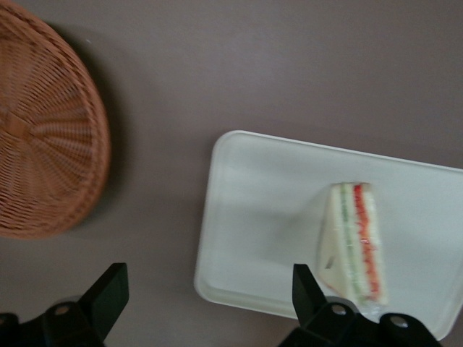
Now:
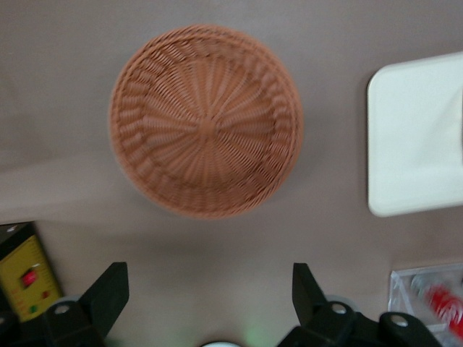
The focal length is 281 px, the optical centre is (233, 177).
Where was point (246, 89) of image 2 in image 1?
[69, 97]
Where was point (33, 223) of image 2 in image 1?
out of view
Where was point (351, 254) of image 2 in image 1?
[170, 330]
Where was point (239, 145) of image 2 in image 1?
[53, 160]
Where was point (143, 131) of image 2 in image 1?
out of view
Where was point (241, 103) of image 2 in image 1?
[61, 111]
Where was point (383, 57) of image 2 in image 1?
[243, 117]
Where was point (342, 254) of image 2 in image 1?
[160, 326]
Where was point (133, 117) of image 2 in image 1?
out of view
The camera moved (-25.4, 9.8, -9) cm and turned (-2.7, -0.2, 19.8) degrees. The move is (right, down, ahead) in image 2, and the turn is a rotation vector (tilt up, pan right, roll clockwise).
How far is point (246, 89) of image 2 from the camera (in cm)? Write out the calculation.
Match in image 1: (69, 97)
Lens distortion: small
Corrected for the turn = (69, 97) rotated by (2.7, 0.2, -19.8) degrees = (49, 144)
Parallax in x = 49 - 246 = -197 px
Pixels from centre = 49 - 233 = -184 px
Depth = (focal length * move right - pixels from centre * move ahead) / parallax = (281 * (-25.4) - (-184) * (-9)) / (-197) = (-7137.4 - 1656) / (-197) = -8793.4 / (-197) = 44.6 cm
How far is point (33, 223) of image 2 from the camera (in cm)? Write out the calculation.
Match in image 1: out of view, so can't triangulate
Estimated depth ~ 53.5 cm
